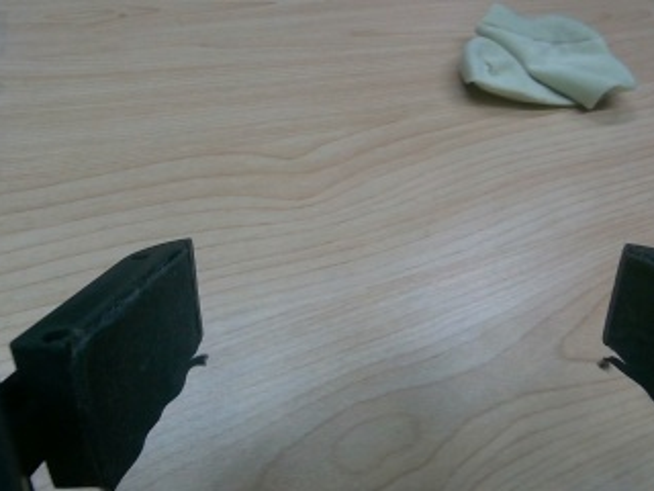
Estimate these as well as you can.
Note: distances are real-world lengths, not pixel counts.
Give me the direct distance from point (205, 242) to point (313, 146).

About 6.9 cm, straight-line.

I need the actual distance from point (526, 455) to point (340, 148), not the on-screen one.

Roughly 14.0 cm.

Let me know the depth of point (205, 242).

16.1 cm or so.

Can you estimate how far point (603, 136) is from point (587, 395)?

Somewhere around 15.2 cm.

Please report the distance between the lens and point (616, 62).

Roughly 23.9 cm.

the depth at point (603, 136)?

About 21.8 cm.

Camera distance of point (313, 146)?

That's 20.1 cm.

